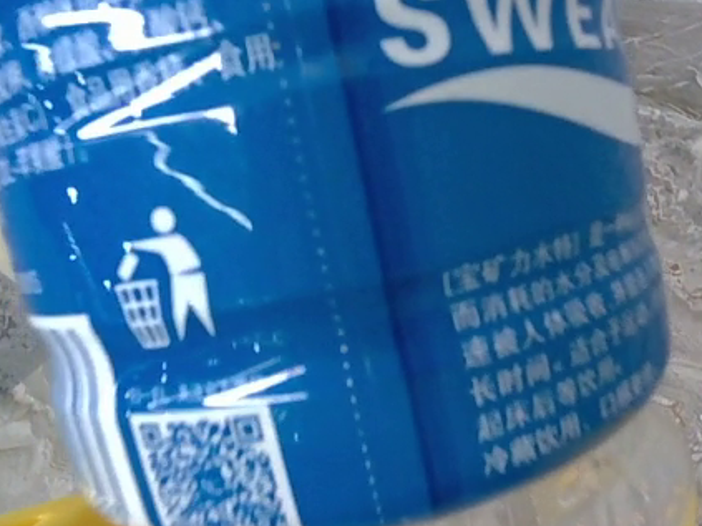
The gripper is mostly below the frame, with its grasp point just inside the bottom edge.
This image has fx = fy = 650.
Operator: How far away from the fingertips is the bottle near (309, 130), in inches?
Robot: 2.5 inches
